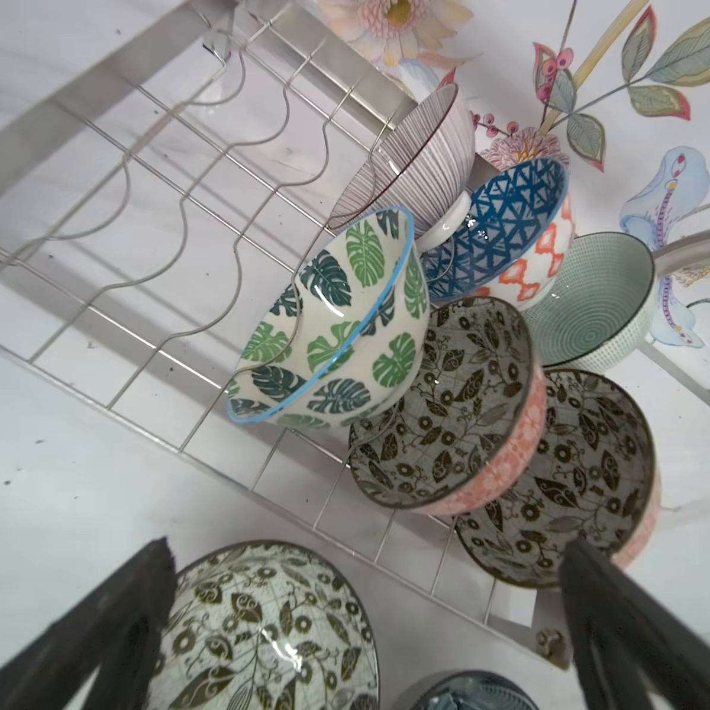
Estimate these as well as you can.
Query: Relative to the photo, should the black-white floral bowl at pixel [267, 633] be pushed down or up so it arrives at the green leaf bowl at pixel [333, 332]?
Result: up
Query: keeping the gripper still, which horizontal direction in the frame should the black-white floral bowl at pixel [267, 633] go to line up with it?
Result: right
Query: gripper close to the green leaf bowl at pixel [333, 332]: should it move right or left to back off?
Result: right
